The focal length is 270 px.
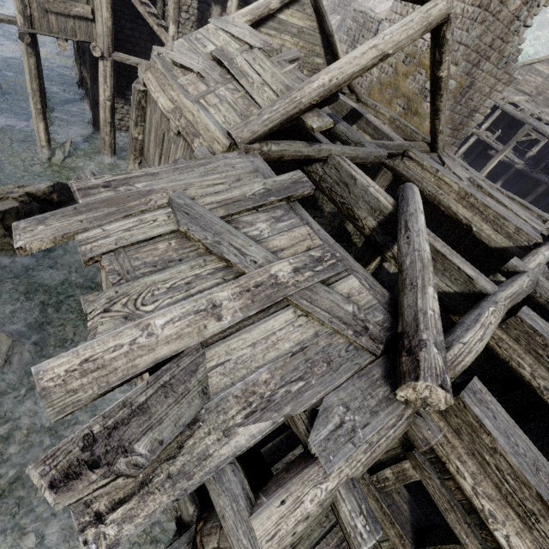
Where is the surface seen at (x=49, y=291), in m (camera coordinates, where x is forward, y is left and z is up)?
(8.11, 6.65, -0.49)

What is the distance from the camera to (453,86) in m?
14.5

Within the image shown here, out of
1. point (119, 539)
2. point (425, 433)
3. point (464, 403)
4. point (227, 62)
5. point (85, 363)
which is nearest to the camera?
point (119, 539)

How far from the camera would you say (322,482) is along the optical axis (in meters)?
2.24

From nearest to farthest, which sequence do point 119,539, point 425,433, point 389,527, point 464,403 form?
point 119,539
point 425,433
point 464,403
point 389,527

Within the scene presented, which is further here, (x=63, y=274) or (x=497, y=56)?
(x=497, y=56)

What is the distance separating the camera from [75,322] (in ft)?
25.3

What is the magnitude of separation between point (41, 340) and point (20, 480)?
3094 mm

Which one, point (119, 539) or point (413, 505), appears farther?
point (413, 505)

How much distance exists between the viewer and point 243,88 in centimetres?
593

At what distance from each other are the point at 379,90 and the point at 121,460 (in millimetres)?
21067

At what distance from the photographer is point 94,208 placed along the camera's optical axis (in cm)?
354

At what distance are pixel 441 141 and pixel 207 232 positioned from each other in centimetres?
961

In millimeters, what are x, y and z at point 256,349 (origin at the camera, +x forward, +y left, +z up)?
(2783, 178, -761)

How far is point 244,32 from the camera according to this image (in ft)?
22.0

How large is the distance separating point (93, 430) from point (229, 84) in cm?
670

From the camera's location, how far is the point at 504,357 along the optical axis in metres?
4.55

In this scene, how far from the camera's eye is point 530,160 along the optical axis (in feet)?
70.4

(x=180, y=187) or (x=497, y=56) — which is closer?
(x=180, y=187)

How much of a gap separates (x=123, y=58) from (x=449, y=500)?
15.2 metres

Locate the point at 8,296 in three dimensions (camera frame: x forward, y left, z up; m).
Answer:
(7.66, 7.43, -0.61)

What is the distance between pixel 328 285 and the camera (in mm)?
3432

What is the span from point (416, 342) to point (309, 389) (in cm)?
113
